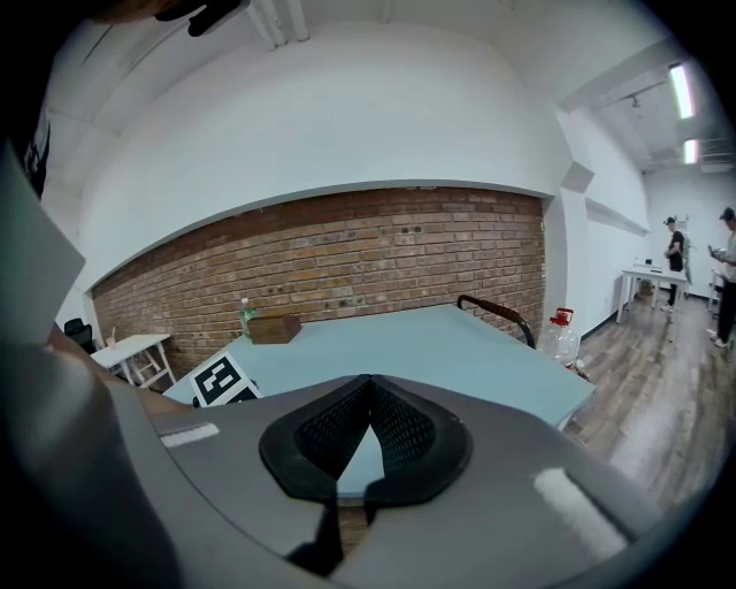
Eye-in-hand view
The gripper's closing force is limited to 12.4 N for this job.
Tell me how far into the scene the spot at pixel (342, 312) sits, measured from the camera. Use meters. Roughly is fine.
0.93 meters.
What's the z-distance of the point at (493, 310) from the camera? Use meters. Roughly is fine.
0.58 meters.
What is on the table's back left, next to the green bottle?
It is a brown wooden-looking box.
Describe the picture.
A wide-angle view over a gripper shows a pale blue table with a few items on it in front of a brick wall, with two people standing near a white table on the right.
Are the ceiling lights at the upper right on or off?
The ceiling lights are on.
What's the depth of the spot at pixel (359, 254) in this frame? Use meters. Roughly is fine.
0.88 meters.
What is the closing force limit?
The closing force limit is 12.4 N.
